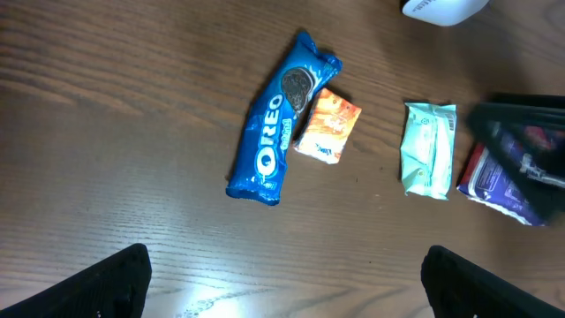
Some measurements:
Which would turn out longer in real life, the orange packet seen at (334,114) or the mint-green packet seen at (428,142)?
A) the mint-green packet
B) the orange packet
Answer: A) the mint-green packet
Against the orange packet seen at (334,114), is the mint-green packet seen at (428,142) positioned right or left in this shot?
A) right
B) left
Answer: A) right
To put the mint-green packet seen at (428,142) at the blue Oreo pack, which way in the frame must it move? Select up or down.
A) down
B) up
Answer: B) up
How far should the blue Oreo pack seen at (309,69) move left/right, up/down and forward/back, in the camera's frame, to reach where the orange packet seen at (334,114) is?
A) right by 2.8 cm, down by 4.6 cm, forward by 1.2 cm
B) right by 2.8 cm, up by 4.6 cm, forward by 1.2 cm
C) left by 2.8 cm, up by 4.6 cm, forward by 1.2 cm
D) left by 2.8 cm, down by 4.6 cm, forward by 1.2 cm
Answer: A) right by 2.8 cm, down by 4.6 cm, forward by 1.2 cm
